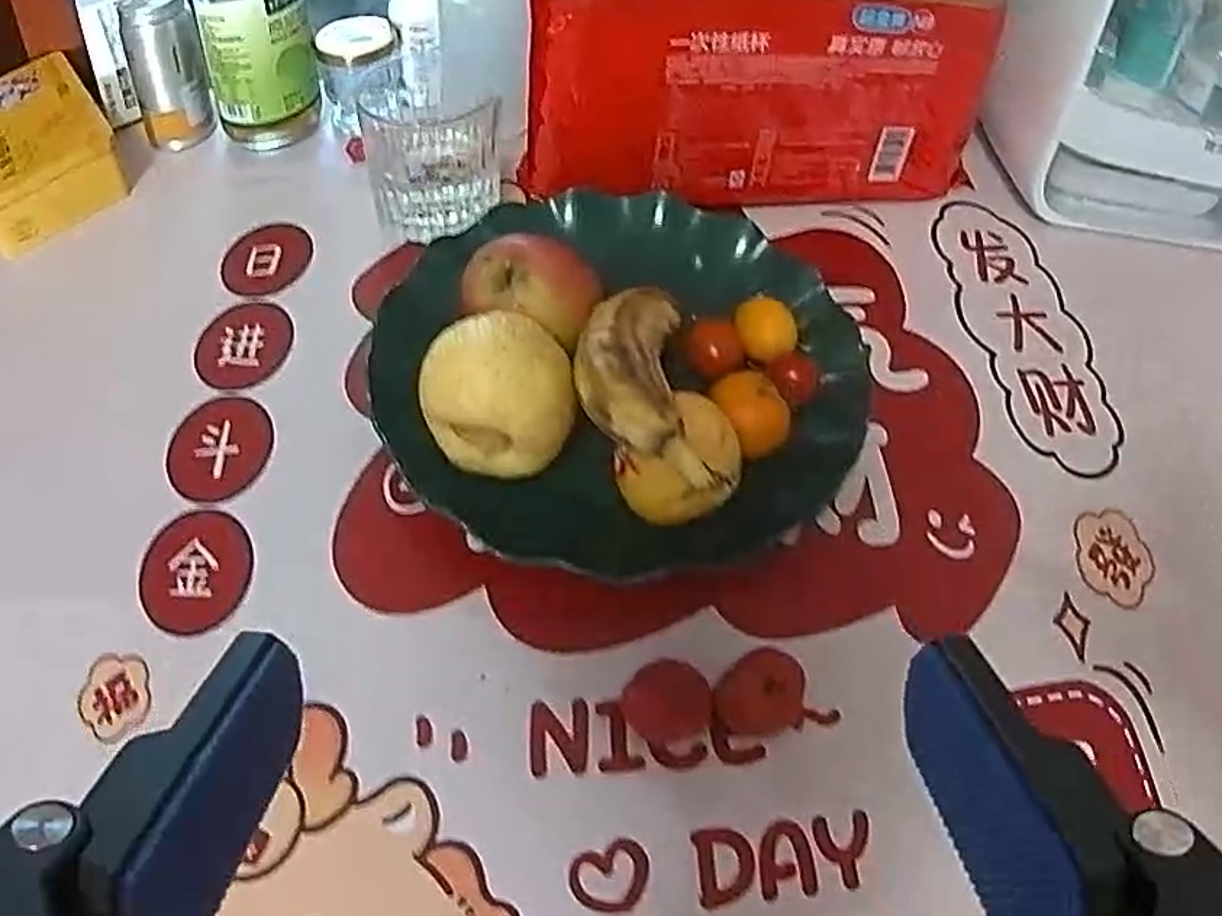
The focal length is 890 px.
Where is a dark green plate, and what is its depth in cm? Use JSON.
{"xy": [568, 518], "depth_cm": 37.6}
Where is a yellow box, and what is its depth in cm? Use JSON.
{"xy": [36, 145], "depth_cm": 48.1}
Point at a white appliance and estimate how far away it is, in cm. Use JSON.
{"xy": [1189, 41], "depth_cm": 43.6}
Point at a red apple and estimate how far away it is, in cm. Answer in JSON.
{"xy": [761, 694], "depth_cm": 33.2}
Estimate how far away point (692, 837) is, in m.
0.30
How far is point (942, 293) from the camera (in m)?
0.49
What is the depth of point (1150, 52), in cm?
45.3
